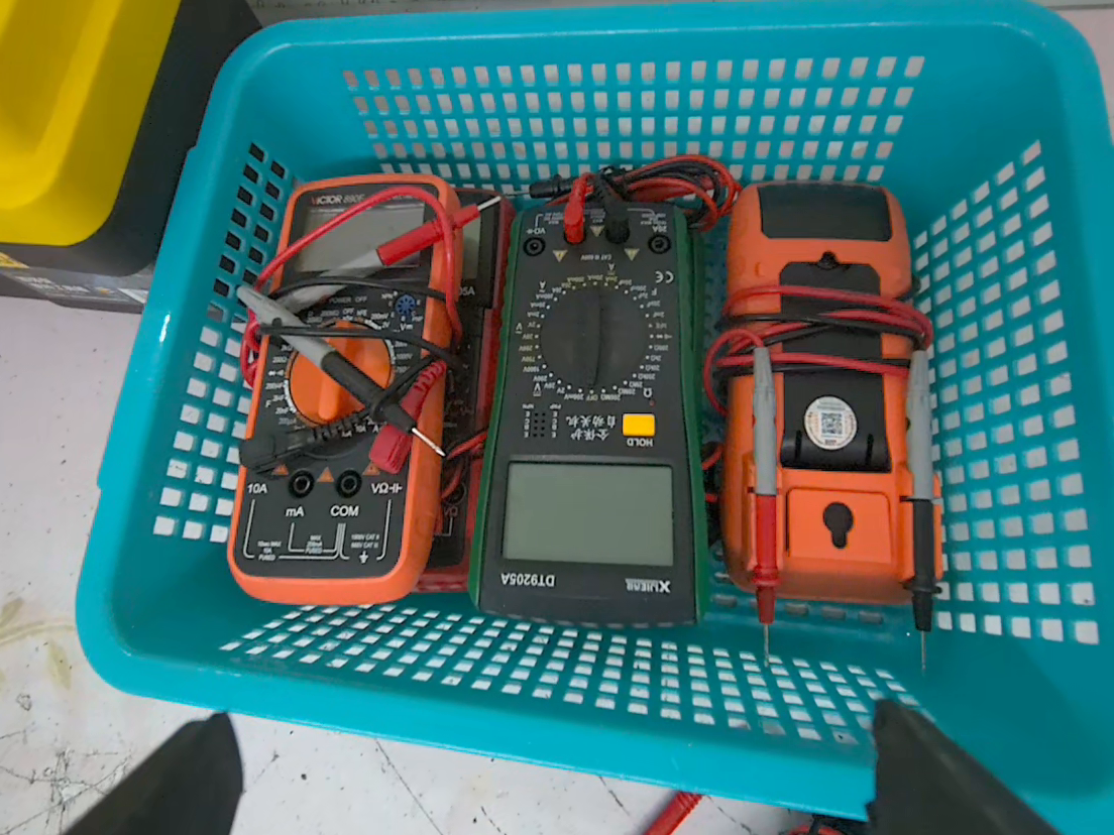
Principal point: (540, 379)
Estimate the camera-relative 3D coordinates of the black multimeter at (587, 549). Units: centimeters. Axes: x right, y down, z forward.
(1.7, 6.1, 24.7)
